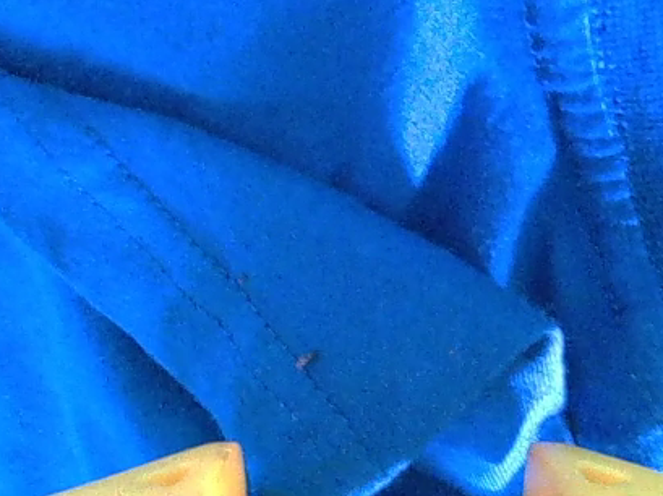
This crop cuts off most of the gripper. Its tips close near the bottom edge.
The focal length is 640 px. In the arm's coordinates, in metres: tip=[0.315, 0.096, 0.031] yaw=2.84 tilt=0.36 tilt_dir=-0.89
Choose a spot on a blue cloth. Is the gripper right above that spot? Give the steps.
Blue cloth: pixel (328, 154)
Spot straight below the gripper: (385, 474)
Error right in the image ≈ -0.014 m
Error up in the image ≈ 0.045 m
Image right, in the arm's axes = (cos(yaw), sin(yaw)) = (cos(2.84), sin(2.84)) = (-0.955, 0.297)
Image up, in the arm's axes = (-sin(yaw), cos(yaw)) = (-0.297, -0.955)
Move = error right * image right + error up * image up = -0.014 * (-0.955, 0.297) + 0.045 * (-0.297, -0.955) = (0.000, -0.047) m
Goal = tip + move = (0.315, 0.096) + (0.000, -0.047) = (0.315, 0.049) m
Length of the move = sqrt(0.000^2 + (-0.047)^2) = 0.047 m
Lined up (within 0.02 m)? 0.047 >= 0.02, so no
